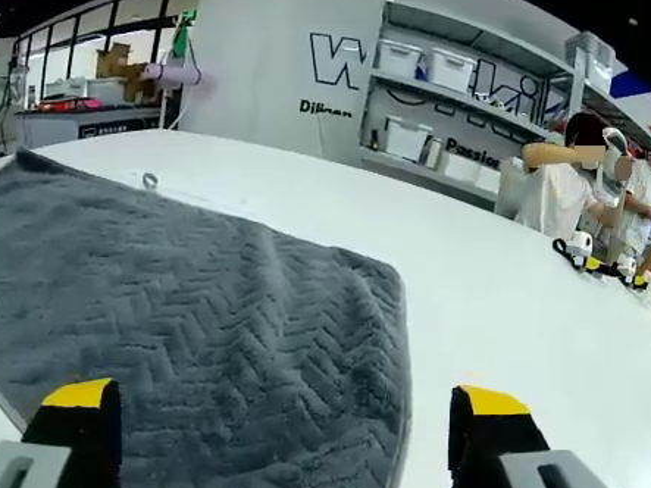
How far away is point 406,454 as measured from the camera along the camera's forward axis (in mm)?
136

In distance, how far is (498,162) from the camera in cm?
231.8

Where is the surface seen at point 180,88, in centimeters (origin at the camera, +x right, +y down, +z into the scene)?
(-128.4, -142.5, 232.9)

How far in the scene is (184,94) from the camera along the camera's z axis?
241.6cm

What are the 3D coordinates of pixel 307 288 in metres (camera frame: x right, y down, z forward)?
(-0.015, 0.039, 0.265)

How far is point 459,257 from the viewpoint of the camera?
1.469ft

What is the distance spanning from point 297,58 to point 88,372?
273.0cm

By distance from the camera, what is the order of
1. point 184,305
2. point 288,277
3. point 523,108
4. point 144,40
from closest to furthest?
point 184,305 → point 288,277 → point 523,108 → point 144,40

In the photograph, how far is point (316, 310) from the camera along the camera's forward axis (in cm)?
24.1

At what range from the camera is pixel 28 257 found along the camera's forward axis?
187 millimetres

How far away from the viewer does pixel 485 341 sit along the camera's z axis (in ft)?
0.863

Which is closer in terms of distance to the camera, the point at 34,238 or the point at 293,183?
the point at 34,238

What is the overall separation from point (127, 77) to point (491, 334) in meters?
2.937

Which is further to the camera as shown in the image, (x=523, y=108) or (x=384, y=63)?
(x=523, y=108)

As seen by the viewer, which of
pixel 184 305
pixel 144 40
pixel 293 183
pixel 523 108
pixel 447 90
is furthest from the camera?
pixel 144 40

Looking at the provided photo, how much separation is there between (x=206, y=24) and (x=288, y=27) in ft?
2.576

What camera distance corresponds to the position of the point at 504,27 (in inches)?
72.77

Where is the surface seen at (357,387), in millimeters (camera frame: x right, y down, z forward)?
(21, 86, 172)

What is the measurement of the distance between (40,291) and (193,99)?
112.45 inches

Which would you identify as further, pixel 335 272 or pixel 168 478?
pixel 335 272

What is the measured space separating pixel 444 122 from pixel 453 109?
0.468 ft

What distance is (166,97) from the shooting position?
6.930 feet

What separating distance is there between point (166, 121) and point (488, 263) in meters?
2.726
